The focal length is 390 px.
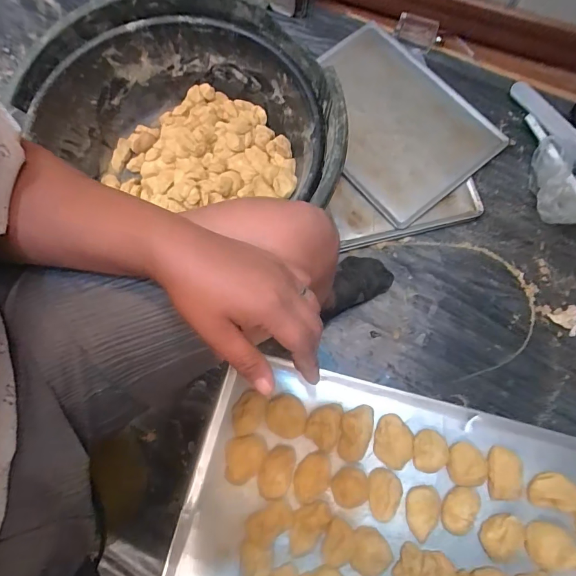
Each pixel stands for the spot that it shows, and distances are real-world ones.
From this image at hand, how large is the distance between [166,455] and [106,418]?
446mm

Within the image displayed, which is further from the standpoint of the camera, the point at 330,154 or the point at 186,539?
the point at 330,154

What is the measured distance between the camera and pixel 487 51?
90.6 centimetres

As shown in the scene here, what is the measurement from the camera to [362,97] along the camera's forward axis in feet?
2.924

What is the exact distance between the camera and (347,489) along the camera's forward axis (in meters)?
0.411

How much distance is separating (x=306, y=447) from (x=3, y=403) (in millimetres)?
297

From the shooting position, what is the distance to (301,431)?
17.08 inches

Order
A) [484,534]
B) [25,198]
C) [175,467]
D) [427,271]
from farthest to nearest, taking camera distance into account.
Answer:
[427,271]
[175,467]
[484,534]
[25,198]

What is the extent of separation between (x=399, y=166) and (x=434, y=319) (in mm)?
334

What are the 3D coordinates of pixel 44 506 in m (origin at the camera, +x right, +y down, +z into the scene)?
(-0.180, 0.161, 0.286)

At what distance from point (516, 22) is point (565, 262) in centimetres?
52.8

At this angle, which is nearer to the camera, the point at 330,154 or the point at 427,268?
the point at 330,154

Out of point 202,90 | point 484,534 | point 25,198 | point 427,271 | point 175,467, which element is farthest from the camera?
point 202,90

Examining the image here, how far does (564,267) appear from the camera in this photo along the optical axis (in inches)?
31.22

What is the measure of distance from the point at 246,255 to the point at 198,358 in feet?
0.391

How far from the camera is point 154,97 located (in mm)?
916

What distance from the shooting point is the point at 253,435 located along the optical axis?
0.435 metres

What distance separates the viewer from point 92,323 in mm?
309

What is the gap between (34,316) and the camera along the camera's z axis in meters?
0.310

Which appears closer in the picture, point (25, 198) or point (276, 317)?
point (276, 317)

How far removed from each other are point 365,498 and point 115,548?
0.538 metres

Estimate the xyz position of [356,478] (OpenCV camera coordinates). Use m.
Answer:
(0.072, 0.202, 0.412)

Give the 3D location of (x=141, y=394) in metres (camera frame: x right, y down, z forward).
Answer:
(-0.132, 0.096, 0.350)
